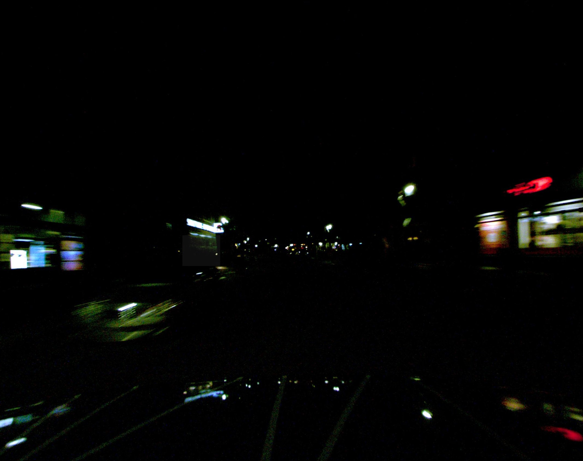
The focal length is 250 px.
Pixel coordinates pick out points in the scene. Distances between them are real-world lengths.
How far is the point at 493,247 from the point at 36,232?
21.1 metres

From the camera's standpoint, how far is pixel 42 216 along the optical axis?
879 cm

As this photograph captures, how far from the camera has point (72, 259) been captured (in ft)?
28.1

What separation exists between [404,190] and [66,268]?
842 inches

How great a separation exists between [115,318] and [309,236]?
4002 centimetres

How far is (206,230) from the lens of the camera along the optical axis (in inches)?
892

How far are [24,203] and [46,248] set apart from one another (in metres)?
1.45

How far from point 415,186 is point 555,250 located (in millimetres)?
10789

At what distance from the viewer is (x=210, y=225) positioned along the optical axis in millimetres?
24183

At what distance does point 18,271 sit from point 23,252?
2.28 ft

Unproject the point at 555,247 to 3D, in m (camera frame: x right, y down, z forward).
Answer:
(12.60, 0.87, 12.11)

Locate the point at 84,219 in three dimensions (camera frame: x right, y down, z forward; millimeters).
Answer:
(-7606, -349, 8979)

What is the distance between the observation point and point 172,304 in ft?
13.9

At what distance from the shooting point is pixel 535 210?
7219 millimetres

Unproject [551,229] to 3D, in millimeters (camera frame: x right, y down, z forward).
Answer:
(12588, 39, 12326)

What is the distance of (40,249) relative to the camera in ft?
23.8

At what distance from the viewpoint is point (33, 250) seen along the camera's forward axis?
7039 mm

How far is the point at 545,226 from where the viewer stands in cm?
1266
